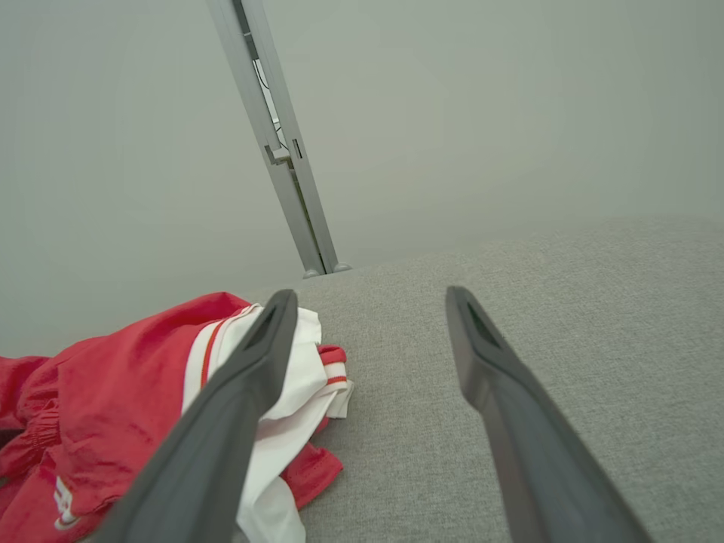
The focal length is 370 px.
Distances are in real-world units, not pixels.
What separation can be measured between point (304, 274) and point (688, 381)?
65.9 cm

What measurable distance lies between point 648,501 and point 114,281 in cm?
95.6

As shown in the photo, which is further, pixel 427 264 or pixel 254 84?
pixel 254 84

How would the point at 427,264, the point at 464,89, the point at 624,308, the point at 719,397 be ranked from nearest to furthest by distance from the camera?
the point at 719,397 < the point at 624,308 < the point at 427,264 < the point at 464,89

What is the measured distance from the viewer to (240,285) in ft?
2.67

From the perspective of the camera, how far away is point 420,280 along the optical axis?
1.319 feet

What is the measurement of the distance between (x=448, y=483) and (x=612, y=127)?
2.216ft

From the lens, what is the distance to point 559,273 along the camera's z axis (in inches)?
14.07

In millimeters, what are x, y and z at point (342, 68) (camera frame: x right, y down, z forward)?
(-31, -336, 608)

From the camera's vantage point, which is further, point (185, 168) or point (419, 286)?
point (185, 168)

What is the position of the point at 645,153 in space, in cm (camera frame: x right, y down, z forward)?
(50.0, -20.8, 64.6)

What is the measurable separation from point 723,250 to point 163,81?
2.627 ft

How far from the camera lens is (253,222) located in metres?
0.74

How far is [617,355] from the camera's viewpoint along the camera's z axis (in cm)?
25.6

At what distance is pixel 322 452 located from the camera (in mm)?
222

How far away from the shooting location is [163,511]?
5.5cm

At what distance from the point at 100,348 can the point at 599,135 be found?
2.492 ft

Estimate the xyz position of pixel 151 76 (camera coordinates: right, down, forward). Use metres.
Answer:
(-0.362, -0.336, 0.624)

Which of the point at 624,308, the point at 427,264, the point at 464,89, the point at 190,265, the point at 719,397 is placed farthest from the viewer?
the point at 190,265

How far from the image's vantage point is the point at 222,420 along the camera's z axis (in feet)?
0.23

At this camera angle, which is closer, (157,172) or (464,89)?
(464,89)

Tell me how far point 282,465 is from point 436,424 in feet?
0.33

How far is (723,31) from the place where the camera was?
55.2 cm
